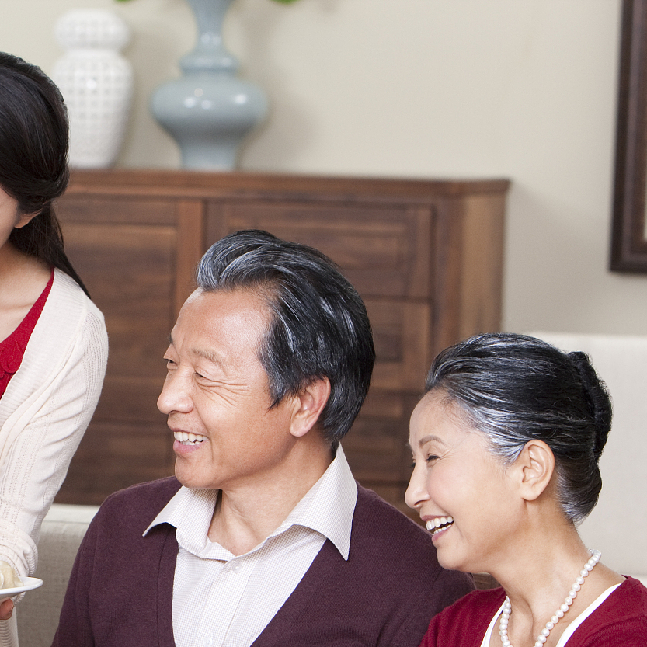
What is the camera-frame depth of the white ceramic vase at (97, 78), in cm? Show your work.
Edges: (92, 9), (92, 167)
Actual size parallel to the image plane ≈ 36.2 cm
Apparent size = 167 − 9 = 158 px
Focal length ≈ 4330 px
Depth = focal length × actual size / apparent size = 4330 × 36.2 / 158 = 992.1 cm
